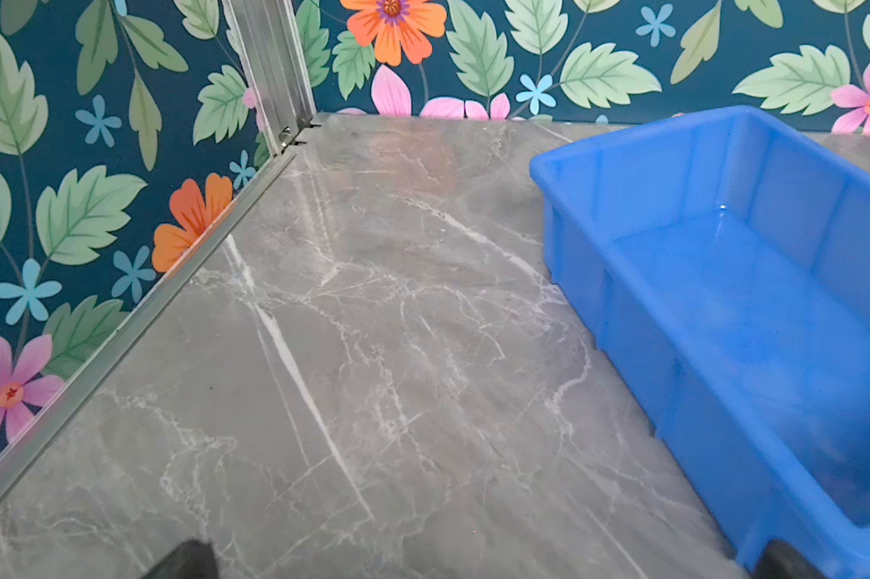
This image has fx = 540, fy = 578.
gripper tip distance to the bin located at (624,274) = 5.2 inches
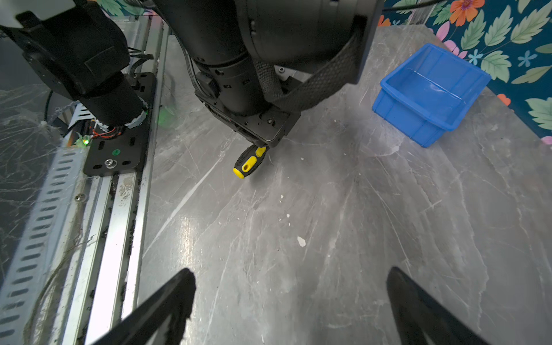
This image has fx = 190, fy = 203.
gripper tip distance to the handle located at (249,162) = 6.8 inches
